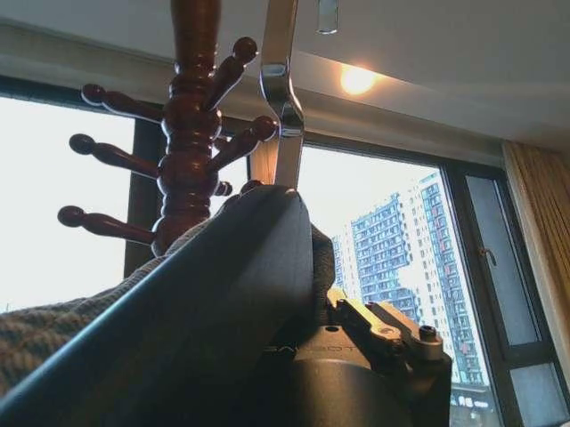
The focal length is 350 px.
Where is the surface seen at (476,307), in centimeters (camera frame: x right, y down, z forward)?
(112.3, 50.9, 197.2)

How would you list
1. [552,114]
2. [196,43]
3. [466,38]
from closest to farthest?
[196,43] → [466,38] → [552,114]

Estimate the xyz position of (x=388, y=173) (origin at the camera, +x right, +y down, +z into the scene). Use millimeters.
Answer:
(674, -278, 2141)

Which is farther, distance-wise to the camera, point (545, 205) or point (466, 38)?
point (545, 205)

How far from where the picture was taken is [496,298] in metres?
2.021

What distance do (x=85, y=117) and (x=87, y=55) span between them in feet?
0.863

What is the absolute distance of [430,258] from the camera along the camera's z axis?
2.044 meters

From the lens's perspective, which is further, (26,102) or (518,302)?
(518,302)

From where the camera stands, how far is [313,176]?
1968 millimetres

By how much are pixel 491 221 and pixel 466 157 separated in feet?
1.451

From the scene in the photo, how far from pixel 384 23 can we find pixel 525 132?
132.8 centimetres

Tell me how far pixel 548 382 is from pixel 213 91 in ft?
8.196

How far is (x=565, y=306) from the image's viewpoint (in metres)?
1.836

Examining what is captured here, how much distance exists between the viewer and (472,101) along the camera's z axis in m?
1.707

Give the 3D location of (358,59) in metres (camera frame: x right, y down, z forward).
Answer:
(0.327, -0.657, 1.426)

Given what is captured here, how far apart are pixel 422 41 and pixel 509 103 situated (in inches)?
28.55

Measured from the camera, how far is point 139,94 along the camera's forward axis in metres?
1.539

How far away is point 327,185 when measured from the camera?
1985mm

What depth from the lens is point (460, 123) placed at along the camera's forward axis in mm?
1934

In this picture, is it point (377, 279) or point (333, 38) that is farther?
point (377, 279)

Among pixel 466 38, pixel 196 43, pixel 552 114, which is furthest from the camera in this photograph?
pixel 552 114

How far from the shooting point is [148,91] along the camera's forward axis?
1552 millimetres

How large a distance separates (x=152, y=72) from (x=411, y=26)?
1090 millimetres
